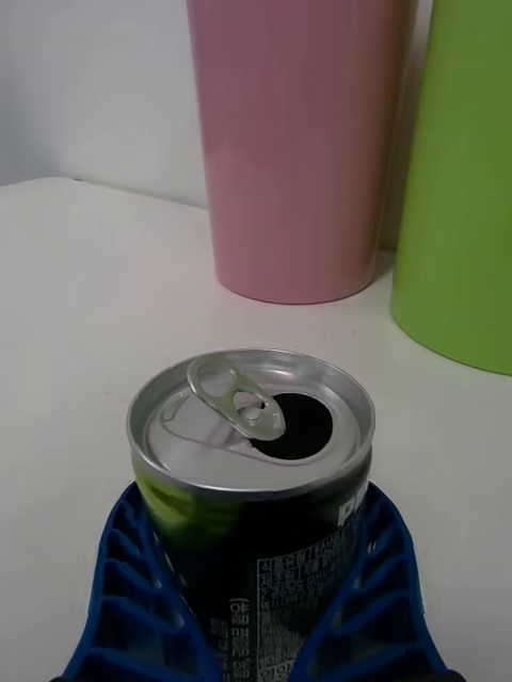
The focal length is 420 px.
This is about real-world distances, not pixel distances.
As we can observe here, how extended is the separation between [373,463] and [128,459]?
121 millimetres

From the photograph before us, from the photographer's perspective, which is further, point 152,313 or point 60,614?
point 152,313

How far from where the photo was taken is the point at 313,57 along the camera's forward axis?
235 mm

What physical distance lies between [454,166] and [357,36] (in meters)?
0.093

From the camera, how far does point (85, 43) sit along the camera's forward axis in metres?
0.531

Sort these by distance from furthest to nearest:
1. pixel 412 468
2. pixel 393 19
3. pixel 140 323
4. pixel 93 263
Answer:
1. pixel 93 263
2. pixel 140 323
3. pixel 393 19
4. pixel 412 468

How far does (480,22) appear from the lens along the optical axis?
0.611ft

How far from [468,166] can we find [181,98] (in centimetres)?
39.1

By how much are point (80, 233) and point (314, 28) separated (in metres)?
0.353

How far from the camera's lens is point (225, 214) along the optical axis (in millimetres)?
315

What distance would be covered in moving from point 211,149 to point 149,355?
15.2 cm

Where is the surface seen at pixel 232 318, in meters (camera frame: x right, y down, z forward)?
(-0.015, -0.020, 0.320)

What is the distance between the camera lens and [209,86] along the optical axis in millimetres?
270

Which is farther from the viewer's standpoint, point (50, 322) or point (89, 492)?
point (50, 322)

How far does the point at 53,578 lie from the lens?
0.161 meters

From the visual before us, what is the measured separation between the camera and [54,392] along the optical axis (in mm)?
254

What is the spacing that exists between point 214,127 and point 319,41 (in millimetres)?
84

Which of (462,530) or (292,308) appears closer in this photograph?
(462,530)

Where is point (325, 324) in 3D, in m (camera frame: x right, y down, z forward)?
(0.054, -0.015, 0.308)

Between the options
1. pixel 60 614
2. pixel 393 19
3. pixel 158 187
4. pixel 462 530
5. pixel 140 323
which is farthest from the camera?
pixel 158 187

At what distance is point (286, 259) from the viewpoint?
312mm

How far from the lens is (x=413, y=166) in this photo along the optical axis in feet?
0.836

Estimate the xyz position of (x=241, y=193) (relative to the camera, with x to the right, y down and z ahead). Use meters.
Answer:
(-0.007, -0.106, 0.295)
